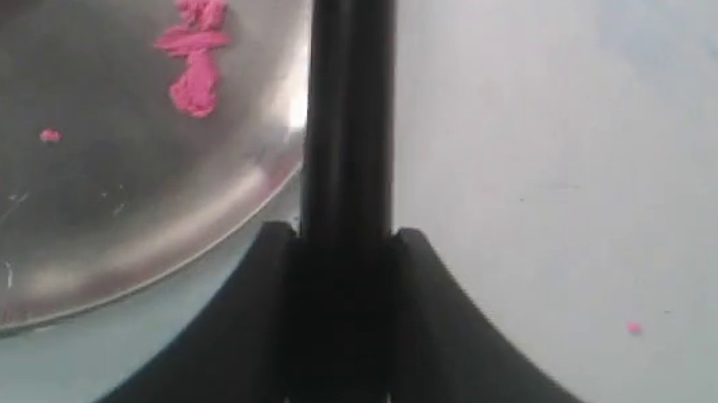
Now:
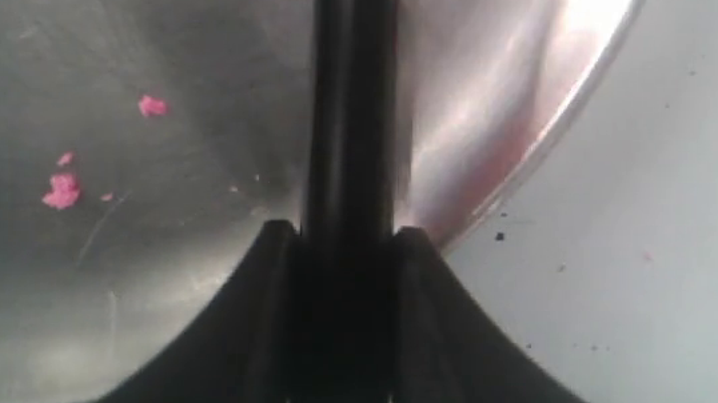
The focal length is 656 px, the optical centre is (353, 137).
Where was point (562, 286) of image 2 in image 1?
hidden
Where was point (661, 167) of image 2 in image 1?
[410, 214]
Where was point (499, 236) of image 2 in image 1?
hidden
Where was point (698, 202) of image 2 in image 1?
[436, 238]
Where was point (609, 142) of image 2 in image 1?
hidden
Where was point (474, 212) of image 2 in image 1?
hidden
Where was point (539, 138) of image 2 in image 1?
hidden
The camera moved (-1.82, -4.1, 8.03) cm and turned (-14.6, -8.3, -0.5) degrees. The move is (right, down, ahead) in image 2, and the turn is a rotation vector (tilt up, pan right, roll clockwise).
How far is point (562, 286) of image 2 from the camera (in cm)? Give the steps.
In image 1: hidden, so can't triangulate
Estimated depth ≈ 16.1 cm
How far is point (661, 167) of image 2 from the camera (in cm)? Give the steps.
In image 1: (410, 214)
Lens distortion: small
Without the rotation = (410, 214) rotated by (14.6, 8.3, 0.5) degrees = (509, 46)
Shift in x = 509 - 661 = -152 px
Pixels from centre = 509 - 353 = 156 px
Depth = (focal length × move right - pixels from centre × move ahead) / shift = (656 × (-1.82) - 156 × 8.03) / (-152) = (-1193.92 - 1252.68) / (-152) = -2446.6 / (-152) = 16.1 cm
